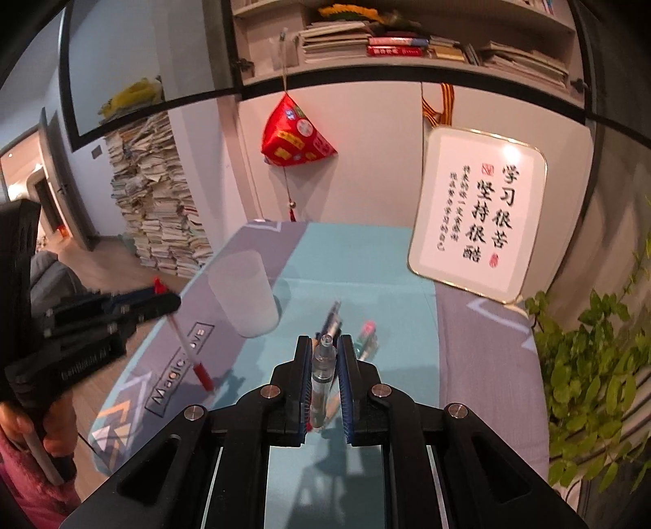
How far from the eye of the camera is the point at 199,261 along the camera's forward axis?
1169 mm

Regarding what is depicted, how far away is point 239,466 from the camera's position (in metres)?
0.047

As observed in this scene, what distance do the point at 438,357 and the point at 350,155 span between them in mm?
557

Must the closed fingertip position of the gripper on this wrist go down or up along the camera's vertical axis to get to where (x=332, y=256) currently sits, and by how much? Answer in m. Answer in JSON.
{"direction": "up", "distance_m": 0.074}

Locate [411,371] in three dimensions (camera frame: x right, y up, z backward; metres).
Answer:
(0.102, -0.109, -0.265)

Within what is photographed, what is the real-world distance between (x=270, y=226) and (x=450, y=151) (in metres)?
0.413

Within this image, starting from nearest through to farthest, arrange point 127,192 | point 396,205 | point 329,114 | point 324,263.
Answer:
point 324,263 < point 329,114 < point 396,205 < point 127,192

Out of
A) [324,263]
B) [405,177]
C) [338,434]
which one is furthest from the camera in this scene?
[405,177]

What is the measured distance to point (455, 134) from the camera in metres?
0.294

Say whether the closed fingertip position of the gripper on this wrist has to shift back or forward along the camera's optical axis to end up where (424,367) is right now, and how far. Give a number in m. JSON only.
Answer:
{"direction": "forward", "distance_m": 0.136}

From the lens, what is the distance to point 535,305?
471 millimetres

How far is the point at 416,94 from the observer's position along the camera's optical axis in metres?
0.455

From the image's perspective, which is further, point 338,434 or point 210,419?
point 338,434

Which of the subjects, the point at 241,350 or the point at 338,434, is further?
the point at 241,350

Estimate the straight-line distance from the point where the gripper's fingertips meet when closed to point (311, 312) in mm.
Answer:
227

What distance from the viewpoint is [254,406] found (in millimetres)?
71

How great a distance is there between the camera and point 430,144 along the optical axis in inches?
12.61

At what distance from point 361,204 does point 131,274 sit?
5.691 feet

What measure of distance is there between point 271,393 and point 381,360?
229mm

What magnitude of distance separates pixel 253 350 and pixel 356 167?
546mm

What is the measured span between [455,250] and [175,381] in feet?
1.458

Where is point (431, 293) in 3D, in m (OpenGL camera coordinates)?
(0.162, -0.023, -0.351)

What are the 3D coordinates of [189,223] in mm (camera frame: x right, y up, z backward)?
(-637, 258, -1052)

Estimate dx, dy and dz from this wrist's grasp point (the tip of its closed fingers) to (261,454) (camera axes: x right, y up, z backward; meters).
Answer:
(-0.018, -0.012, 0.075)

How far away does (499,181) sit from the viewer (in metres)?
0.277

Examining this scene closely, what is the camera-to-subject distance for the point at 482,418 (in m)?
0.201
